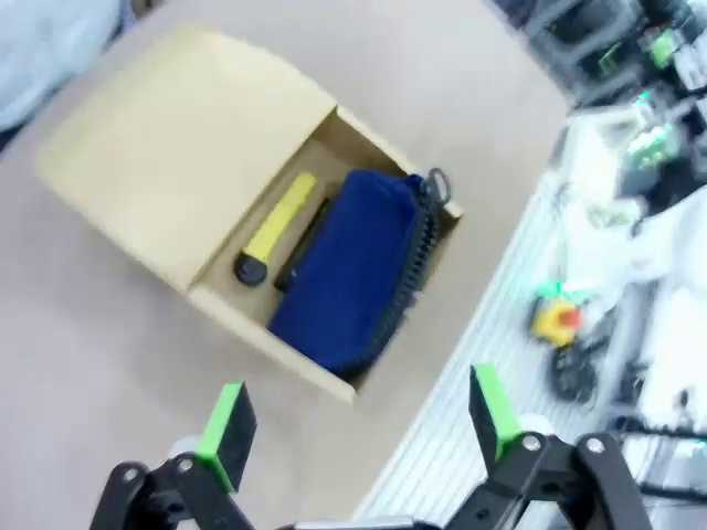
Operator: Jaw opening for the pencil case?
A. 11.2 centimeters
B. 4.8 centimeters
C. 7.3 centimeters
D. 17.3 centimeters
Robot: A
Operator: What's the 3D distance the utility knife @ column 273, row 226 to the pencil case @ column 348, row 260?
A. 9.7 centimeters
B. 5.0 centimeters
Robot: A
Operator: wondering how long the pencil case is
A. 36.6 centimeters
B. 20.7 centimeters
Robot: B
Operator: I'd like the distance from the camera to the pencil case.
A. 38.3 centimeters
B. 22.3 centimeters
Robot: A
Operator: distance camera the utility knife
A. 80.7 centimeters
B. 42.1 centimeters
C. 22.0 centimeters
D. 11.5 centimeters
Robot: B
